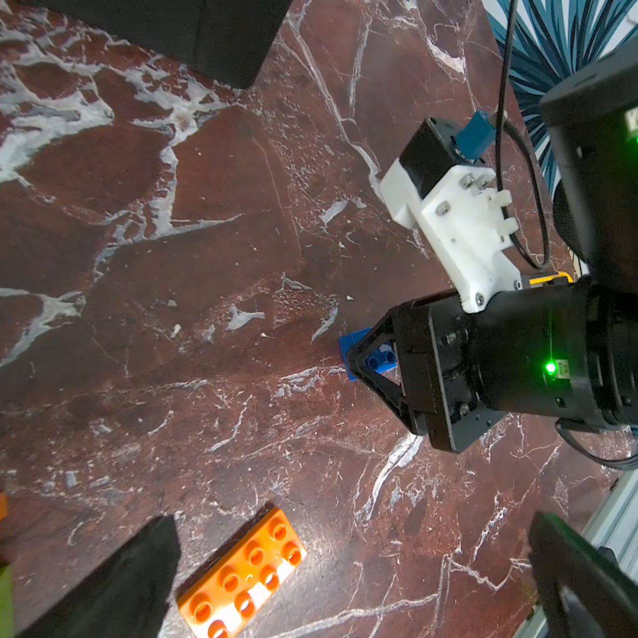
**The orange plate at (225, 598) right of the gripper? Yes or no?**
No

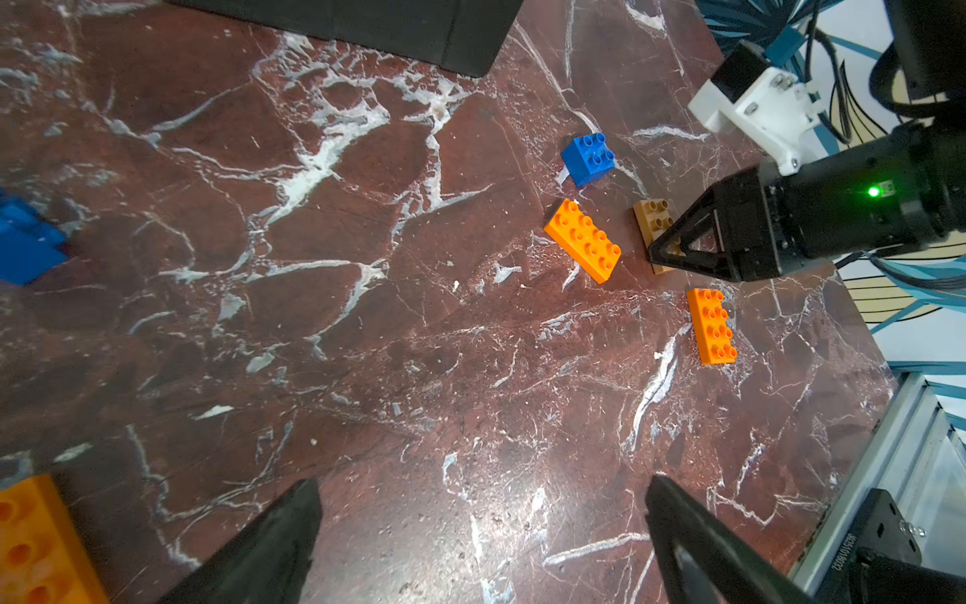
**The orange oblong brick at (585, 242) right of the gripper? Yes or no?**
Yes

